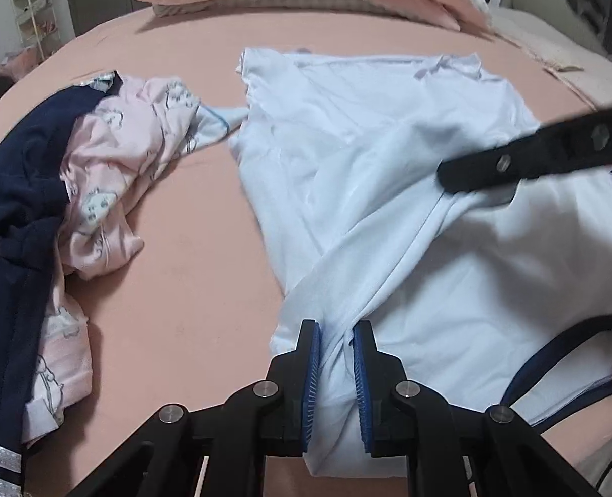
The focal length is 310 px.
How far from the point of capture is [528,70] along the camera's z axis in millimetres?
449

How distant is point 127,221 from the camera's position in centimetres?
19.5

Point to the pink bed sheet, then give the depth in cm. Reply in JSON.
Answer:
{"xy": [187, 256], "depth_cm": 17.7}

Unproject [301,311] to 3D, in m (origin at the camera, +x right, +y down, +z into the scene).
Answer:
(-0.002, 0.027, 0.128)

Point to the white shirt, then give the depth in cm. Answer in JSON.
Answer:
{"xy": [389, 185], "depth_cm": 14.3}

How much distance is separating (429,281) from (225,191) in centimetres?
14.7

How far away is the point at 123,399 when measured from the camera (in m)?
0.124

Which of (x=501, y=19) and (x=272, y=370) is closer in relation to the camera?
(x=272, y=370)

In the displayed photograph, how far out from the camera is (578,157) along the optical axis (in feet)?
0.218

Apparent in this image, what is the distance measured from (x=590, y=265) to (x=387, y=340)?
6.58 inches

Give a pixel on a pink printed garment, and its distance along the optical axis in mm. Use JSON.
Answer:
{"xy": [122, 166], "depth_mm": 186}

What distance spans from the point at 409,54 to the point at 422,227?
0.418 meters

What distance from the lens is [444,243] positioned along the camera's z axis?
158 millimetres

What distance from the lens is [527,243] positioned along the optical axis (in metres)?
0.163

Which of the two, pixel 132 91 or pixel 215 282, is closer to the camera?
pixel 215 282

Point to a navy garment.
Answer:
(2,226)

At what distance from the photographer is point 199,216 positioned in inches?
7.75

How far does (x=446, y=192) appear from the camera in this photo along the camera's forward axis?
139 mm

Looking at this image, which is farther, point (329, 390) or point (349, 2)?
point (349, 2)

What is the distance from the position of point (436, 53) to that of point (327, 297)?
1.672ft

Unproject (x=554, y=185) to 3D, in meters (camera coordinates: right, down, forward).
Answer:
(0.212, -0.055, 0.197)
